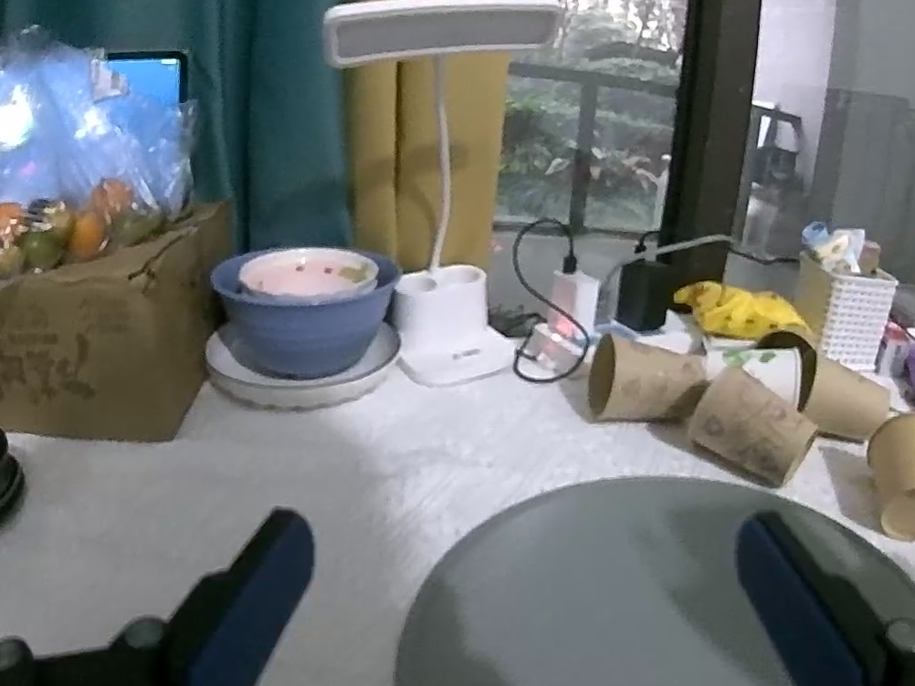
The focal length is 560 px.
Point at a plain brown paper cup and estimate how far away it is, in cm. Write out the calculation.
Position in the image: (643, 383)
Edges: (637, 419), (655, 348)
Apparent size = √((655 − 637)² + (419 − 348)²) = 73 px
Physical size ≈ 6.0 cm
Distance = focal length × physical size / apparent size = 560 × 6.0 / 73 = 46.0 cm
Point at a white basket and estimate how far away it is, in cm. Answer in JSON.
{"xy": [846, 309], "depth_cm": 55.5}
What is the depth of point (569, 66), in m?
0.591
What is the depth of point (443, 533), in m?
0.325
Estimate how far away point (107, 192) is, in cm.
34.3
